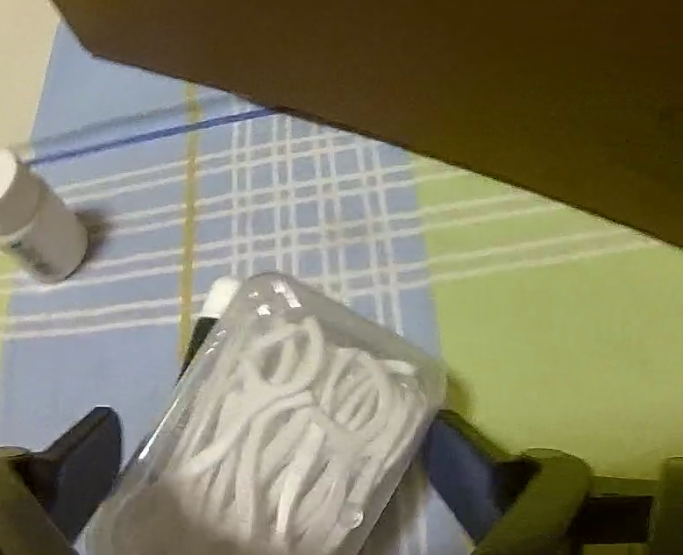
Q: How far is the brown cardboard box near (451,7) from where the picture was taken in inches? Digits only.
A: 5.5
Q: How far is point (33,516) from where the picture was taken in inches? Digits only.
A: 2.9
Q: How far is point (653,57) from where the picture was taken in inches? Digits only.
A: 4.8
